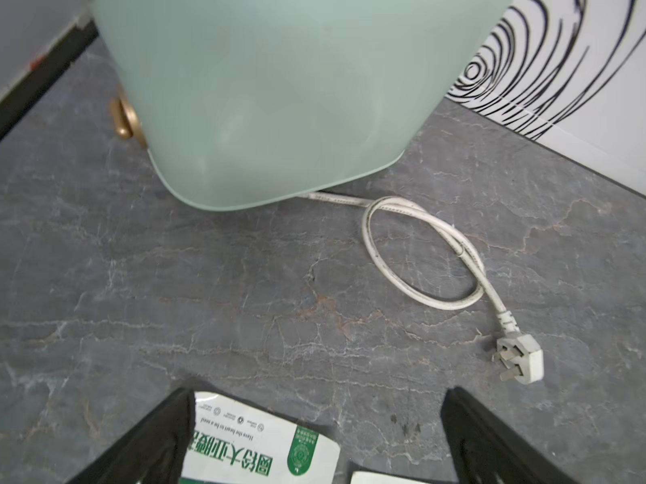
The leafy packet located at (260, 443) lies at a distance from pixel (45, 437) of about 12.1 centimetres.
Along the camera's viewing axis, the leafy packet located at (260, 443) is 17.4 centimetres out.
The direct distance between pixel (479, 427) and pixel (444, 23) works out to 16.5 centimetres.
